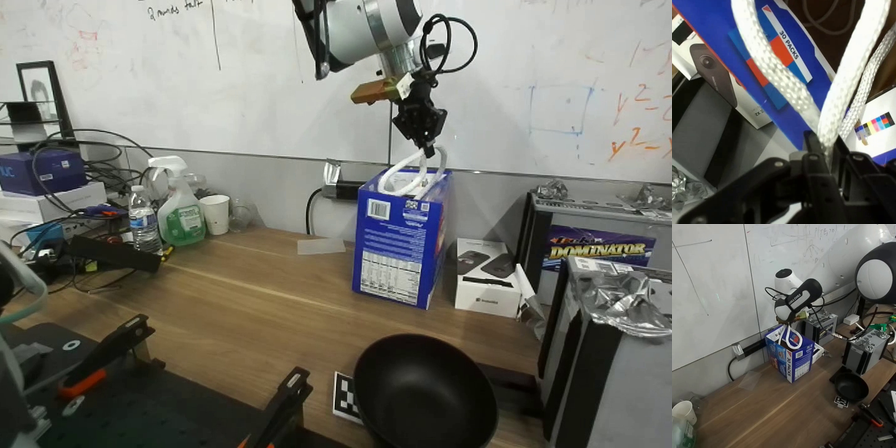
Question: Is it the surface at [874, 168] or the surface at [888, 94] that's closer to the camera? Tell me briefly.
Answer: The surface at [874, 168] sits closer.

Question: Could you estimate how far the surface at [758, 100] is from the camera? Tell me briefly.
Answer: I'd say 21.5 cm.

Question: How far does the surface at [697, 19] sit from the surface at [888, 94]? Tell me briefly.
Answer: Around 19.9 cm.

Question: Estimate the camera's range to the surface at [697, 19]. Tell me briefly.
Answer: It's about 18.3 cm away.

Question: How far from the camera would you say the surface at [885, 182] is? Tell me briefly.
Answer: It's about 10.1 cm away.

